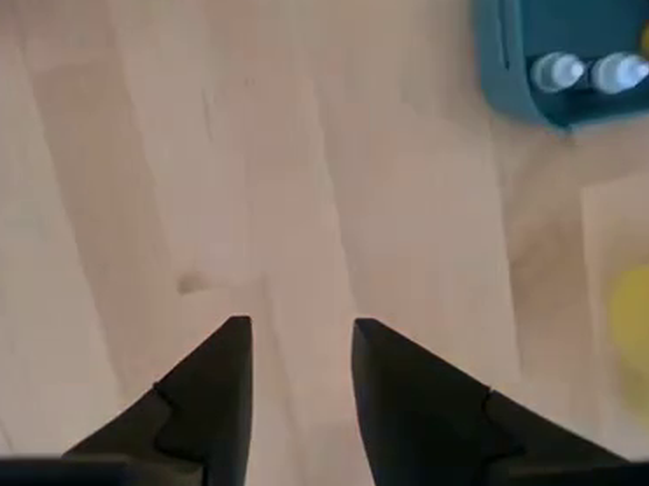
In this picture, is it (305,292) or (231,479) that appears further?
(305,292)

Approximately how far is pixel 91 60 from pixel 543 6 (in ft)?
0.783

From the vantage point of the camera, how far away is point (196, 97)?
289 millimetres

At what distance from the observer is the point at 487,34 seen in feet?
0.961

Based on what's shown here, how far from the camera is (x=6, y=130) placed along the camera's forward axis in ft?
0.890

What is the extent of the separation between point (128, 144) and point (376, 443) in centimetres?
23.8

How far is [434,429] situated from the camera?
71 mm

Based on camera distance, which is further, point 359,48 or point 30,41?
point 359,48

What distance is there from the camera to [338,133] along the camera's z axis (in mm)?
309

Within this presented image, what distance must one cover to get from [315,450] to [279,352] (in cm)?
6.7

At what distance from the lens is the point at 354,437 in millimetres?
344

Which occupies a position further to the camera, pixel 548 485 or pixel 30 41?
pixel 30 41

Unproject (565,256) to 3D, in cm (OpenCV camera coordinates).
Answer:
(14.0, 0.8, 35.1)

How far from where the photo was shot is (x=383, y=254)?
12.87 inches

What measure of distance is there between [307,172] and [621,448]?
273 millimetres

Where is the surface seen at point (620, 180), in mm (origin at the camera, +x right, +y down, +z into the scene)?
(169, -36, 350)

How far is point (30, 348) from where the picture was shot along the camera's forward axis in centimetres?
29.3

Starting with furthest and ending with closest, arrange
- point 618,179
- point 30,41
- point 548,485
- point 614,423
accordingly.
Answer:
point 614,423
point 618,179
point 30,41
point 548,485

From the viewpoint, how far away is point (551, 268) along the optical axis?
351 mm

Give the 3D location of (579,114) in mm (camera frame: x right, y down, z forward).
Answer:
(127, -65, 302)

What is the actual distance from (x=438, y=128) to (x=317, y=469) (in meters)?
0.211

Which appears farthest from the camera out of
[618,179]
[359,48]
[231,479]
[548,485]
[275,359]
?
[618,179]

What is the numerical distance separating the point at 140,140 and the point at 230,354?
0.749 ft
